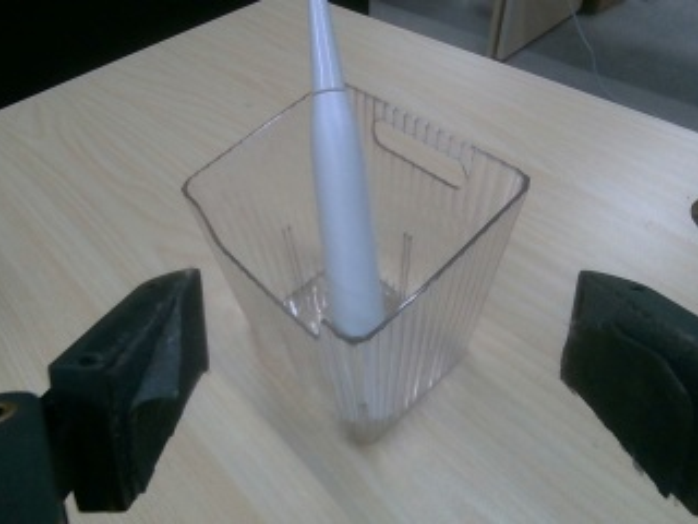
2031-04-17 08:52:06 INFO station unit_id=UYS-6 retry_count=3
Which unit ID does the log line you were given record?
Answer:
UYS-6
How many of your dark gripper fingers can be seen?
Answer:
Two
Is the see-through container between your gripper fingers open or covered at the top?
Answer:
Open at the top
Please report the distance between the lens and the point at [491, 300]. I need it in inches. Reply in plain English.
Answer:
Roughly 11.0 in.
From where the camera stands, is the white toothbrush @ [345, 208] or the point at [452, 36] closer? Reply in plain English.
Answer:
The white toothbrush @ [345, 208] is closer to the camera.
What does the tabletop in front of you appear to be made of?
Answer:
Light wood or wood-effect laminate
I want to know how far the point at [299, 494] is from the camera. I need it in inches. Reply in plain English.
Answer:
Maybe 8.5 in.
